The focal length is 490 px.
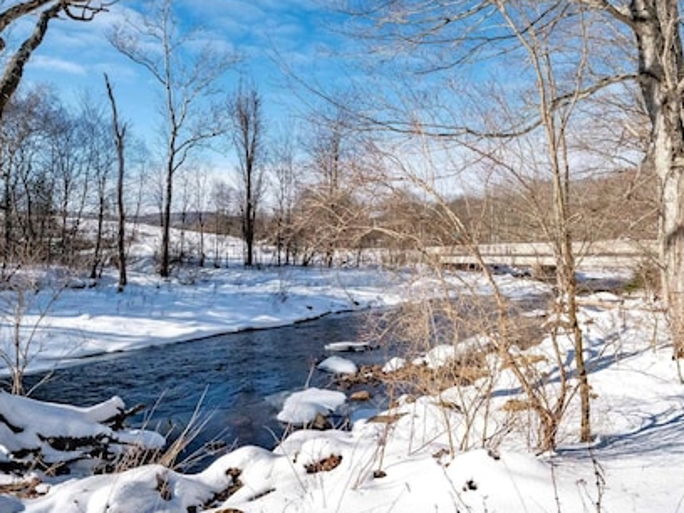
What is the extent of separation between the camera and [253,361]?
31.0 ft

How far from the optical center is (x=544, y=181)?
3.11m

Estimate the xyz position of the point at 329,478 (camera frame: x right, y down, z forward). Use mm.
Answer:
(-85, 1518, 3392)

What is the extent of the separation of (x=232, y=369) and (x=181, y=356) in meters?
1.61

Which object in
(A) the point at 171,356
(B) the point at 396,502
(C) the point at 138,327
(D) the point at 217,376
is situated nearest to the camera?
(B) the point at 396,502

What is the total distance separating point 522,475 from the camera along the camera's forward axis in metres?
2.39

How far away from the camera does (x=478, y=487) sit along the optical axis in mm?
2431

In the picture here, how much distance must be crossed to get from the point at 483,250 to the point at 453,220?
481 millimetres

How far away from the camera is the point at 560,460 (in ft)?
8.79

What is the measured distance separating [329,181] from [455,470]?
1970mm

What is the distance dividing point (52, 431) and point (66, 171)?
29.4 m

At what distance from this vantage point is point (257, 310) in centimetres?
1501

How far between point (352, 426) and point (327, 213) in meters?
3.30

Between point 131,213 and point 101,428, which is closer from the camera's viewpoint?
point 101,428

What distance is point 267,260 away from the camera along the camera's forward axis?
35.6m

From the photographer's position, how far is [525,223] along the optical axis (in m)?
3.06

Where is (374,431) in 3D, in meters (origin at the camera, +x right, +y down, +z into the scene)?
(0.31, 1.68, 4.73)

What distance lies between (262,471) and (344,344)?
6.71 m

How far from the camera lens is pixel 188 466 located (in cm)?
469

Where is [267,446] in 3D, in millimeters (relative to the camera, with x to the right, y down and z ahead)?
(-813, 2076, 5416)

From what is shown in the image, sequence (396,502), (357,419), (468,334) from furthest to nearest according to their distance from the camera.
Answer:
1. (357,419)
2. (468,334)
3. (396,502)

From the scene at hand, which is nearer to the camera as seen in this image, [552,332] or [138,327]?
[552,332]

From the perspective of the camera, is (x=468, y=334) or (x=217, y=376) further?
(x=217, y=376)
